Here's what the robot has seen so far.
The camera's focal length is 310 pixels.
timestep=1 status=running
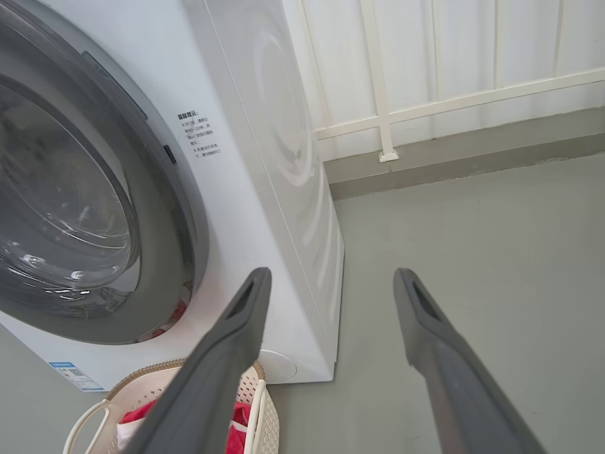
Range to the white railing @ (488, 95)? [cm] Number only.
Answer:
103.6
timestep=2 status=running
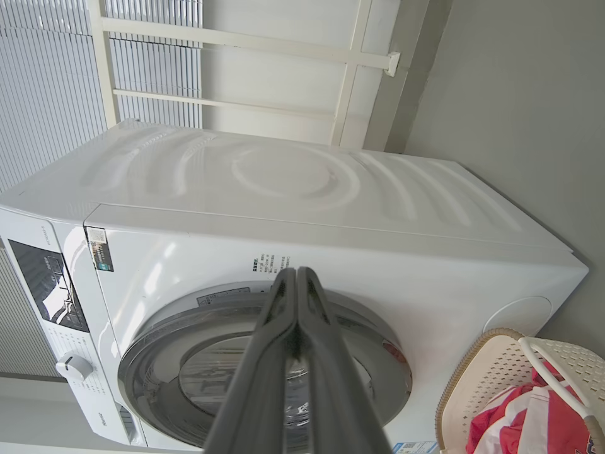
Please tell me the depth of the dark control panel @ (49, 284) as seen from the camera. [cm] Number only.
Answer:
41.8
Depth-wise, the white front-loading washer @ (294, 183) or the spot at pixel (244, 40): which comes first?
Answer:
white front-loading washer @ (294, 183)
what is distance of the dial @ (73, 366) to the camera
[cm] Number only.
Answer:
50.3
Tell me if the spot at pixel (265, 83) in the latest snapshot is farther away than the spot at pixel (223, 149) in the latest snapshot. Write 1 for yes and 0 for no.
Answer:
1
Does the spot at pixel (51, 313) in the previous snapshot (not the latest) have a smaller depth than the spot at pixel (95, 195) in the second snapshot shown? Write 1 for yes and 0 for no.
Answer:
0
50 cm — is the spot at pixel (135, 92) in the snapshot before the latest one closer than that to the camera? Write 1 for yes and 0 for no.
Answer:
1
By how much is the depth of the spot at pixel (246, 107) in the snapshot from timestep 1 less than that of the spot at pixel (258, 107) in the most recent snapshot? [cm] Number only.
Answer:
78.7
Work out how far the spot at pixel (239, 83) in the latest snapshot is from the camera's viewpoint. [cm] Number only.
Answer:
114.3
